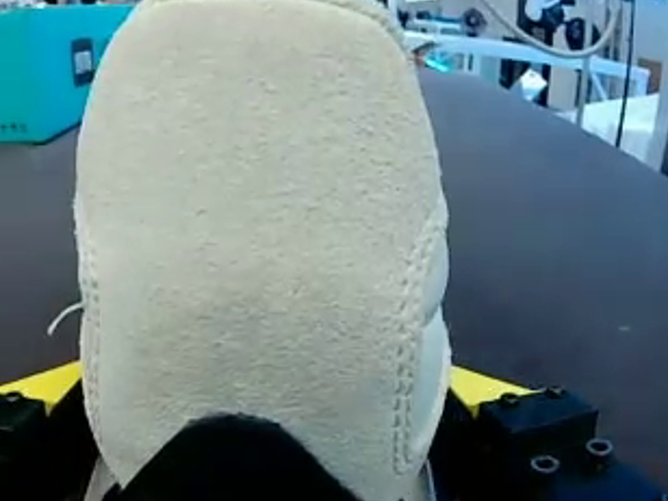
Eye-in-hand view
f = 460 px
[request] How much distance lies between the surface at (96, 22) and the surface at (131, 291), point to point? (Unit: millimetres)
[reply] 543 millimetres.
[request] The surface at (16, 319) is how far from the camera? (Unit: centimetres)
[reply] 16.1 centimetres.
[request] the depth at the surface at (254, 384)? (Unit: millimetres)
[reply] 59 millimetres.
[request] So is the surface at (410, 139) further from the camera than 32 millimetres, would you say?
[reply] Yep.
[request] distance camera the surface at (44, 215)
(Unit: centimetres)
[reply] 24.7 centimetres.
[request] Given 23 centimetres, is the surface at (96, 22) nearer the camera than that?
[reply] Nope.
